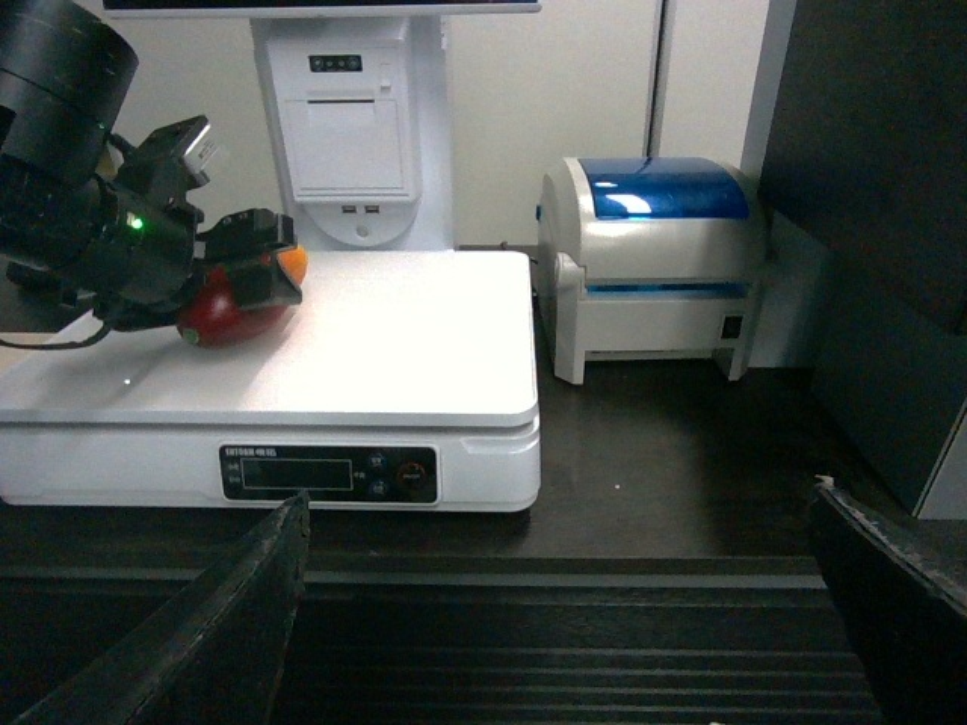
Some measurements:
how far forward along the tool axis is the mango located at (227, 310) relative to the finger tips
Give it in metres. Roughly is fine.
About 0.27 m

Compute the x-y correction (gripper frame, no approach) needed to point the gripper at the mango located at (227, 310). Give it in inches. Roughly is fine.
7 in to the left / 3 in down

